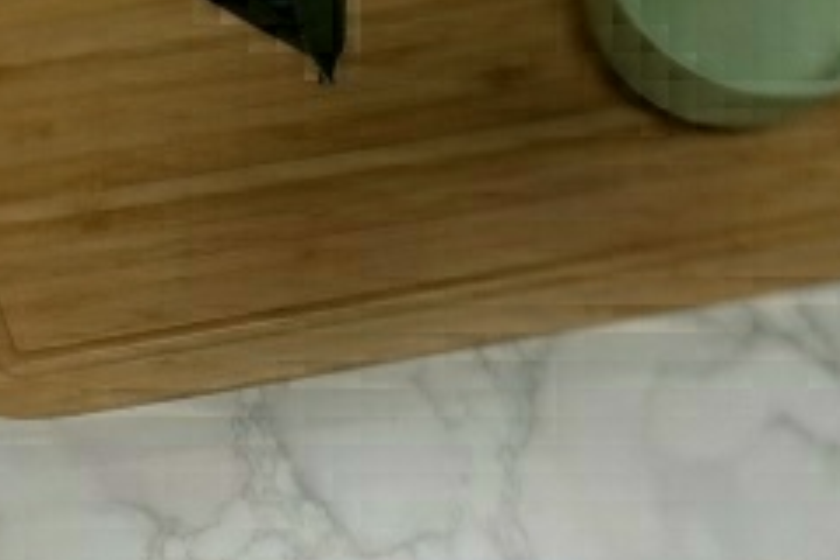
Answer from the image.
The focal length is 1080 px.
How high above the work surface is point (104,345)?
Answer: Relative to the work surface, the height of point (104,345) is 1.6 cm.
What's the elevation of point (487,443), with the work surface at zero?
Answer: Measured up from the work surface, point (487,443) is at 0.0 cm.
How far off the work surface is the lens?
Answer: The lens's height over the work surface is 40.3 cm.
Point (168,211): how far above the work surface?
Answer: Measured up from the work surface, point (168,211) is at 1.6 cm.
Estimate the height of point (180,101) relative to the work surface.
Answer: Measured up from the work surface, point (180,101) is at 1.6 cm.
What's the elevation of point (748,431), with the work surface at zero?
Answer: Relative to the work surface, the height of point (748,431) is 0.0 cm.
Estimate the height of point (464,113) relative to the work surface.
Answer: Measured up from the work surface, point (464,113) is at 1.5 cm.
